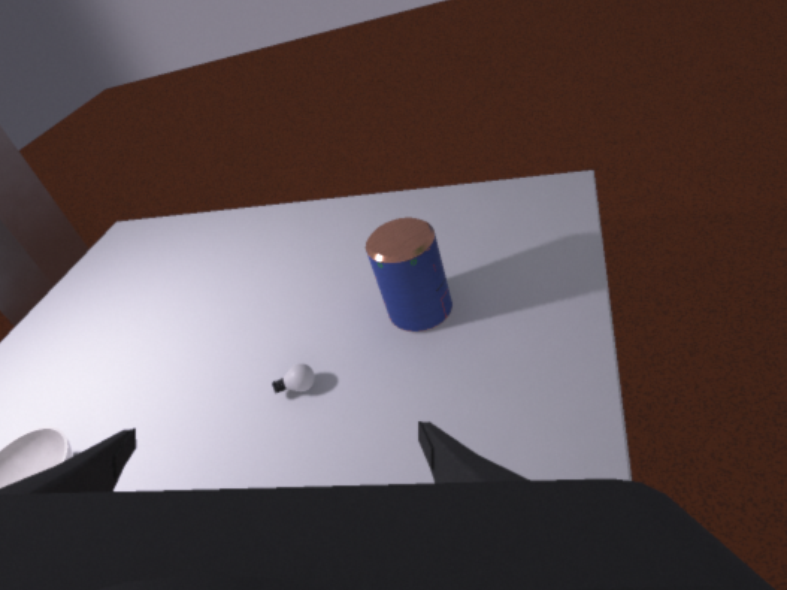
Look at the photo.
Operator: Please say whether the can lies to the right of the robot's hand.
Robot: Yes.
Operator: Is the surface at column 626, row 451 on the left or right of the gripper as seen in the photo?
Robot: Right, no doubt.
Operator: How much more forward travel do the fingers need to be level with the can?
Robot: Around 39.2 centimetres forward.
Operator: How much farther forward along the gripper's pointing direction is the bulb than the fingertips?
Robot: Approx. 40.2 centimetres.
